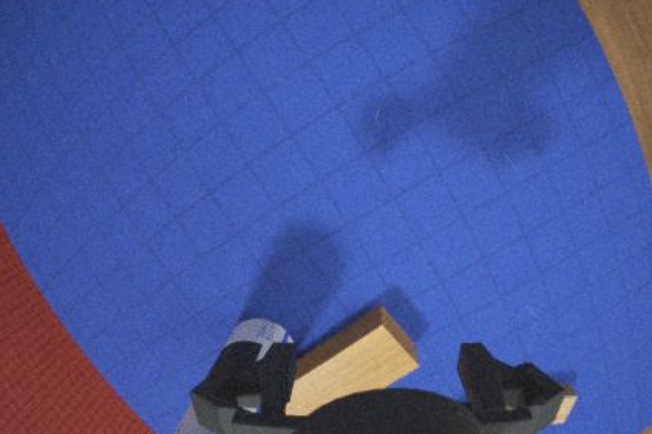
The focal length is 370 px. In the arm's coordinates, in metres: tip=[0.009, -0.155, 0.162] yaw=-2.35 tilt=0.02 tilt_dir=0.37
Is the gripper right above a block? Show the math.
Block: at (353, 362)
Going straight down, the gripper lands at: (372, 257)
Gap right in the image ~ -0.012 m
Gap up in the image ~ -0.068 m
Image right, in the arm's axes = (cos(yaw), sin(yaw)) = (cos(-2.35), sin(-2.35)) = (-0.703, -0.711)
Image up, in the arm's axes = (-sin(yaw), cos(yaw)) = (0.711, -0.703)
Move = gap right * image right + gap up * image up = -0.012 * (-0.703, -0.711) + (-0.068) * (0.711, -0.703) = (-0.040, 0.056) m
New position = tip + move = (0.009, -0.155) + (-0.040, 0.056) = (-0.031, -0.099) m
Distance to move = sqrt((-0.040)**2 + 0.056**2) = 0.069 m
Lined up (within 0.02 m)? 0.069 >= 0.02, so no
